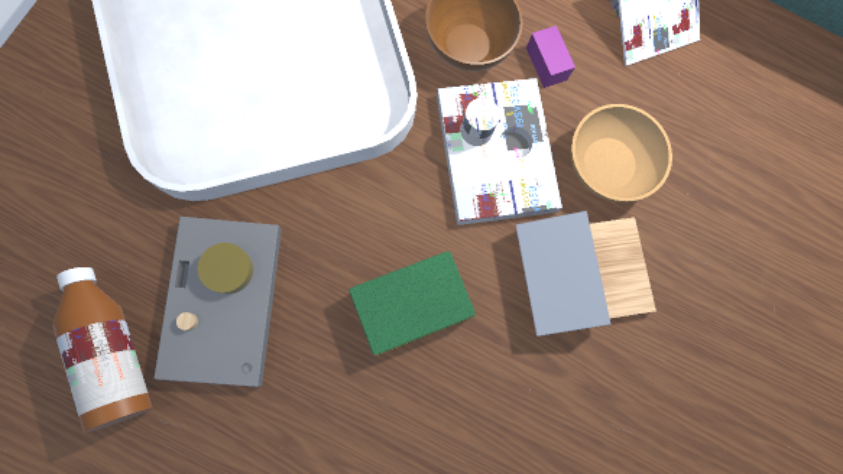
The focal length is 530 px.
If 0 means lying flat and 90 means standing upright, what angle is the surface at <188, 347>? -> 0 deg
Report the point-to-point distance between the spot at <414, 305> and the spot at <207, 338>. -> 21 cm
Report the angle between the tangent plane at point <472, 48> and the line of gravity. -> 90 deg
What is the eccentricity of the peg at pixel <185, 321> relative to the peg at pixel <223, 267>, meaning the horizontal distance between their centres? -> 6 cm
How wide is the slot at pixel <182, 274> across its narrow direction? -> 1 cm
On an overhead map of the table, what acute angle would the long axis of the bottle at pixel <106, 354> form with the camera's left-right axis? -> 69 deg
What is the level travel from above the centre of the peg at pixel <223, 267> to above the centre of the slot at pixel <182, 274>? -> 5 cm
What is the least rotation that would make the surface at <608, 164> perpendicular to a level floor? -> 90 deg
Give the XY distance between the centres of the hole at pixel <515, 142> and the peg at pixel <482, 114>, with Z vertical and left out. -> 4 cm
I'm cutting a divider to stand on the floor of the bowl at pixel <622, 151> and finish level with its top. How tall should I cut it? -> 3 cm
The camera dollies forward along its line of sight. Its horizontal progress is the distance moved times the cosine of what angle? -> 76 deg
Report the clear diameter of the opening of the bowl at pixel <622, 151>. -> 10 cm
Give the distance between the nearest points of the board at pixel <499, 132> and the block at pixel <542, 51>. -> 1 cm
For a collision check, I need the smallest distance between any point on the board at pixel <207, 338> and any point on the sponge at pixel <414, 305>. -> 8 cm
